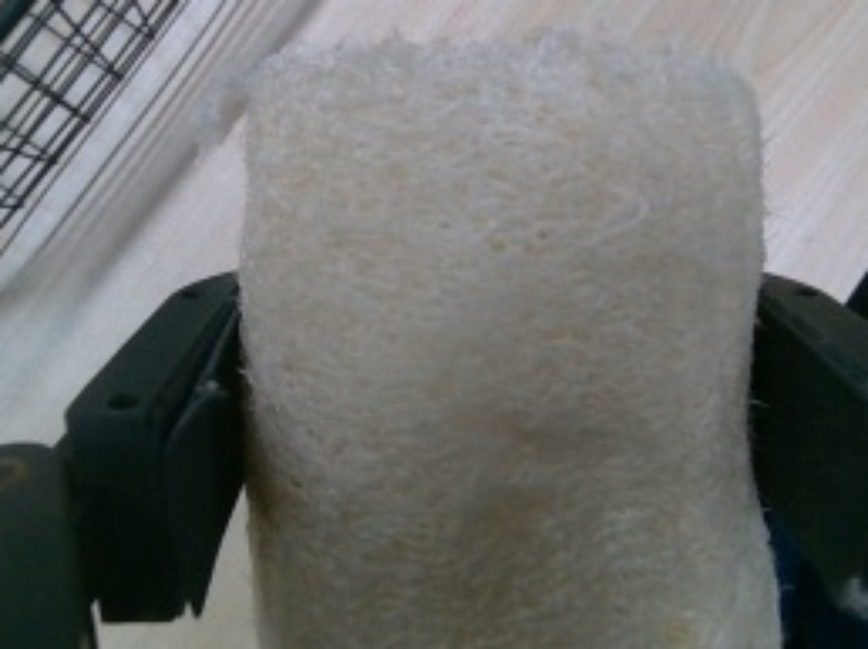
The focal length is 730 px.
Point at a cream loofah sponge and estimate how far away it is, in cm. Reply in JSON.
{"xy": [502, 237], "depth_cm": 7.0}
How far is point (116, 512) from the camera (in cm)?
6.6
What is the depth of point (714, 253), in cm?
7.4
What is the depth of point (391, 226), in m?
0.071
